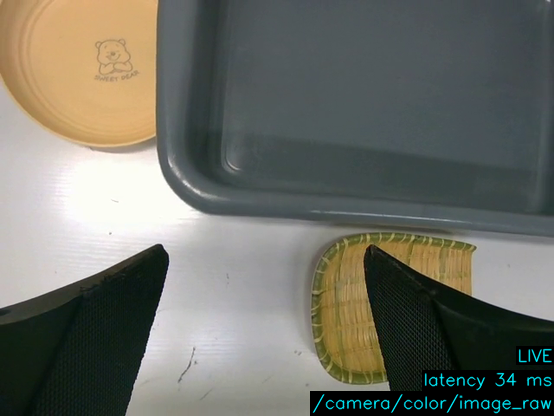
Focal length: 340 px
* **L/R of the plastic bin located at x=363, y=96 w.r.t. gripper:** Right.
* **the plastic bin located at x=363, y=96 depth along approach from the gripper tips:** 284 mm.
